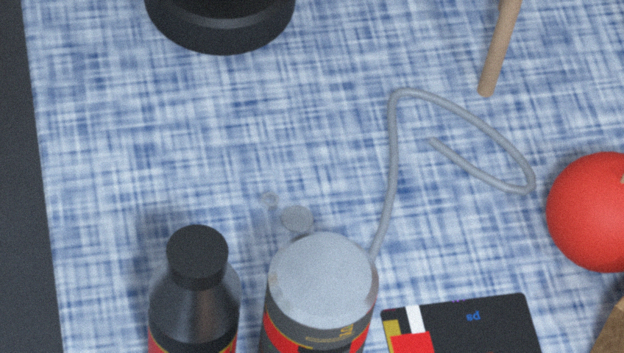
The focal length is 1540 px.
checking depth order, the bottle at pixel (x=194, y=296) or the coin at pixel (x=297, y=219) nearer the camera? The bottle.
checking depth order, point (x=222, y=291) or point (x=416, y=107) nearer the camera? Point (x=222, y=291).
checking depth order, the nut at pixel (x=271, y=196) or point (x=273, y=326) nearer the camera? Point (x=273, y=326).
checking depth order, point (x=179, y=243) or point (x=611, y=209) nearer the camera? Point (x=179, y=243).
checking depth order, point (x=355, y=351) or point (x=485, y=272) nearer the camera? Point (x=355, y=351).
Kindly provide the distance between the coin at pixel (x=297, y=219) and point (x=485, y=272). 4.5 inches.
